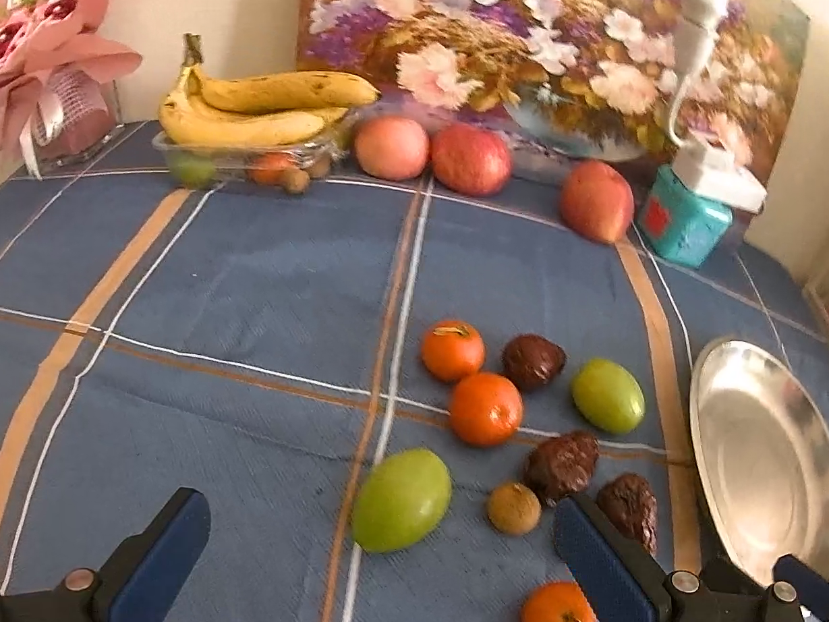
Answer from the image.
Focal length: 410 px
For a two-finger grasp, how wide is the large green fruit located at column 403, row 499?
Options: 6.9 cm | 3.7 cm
3.7 cm
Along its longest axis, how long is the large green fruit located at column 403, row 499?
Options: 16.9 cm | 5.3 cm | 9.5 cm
5.3 cm
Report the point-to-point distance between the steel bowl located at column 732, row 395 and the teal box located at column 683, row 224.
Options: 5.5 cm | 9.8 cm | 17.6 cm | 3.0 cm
17.6 cm
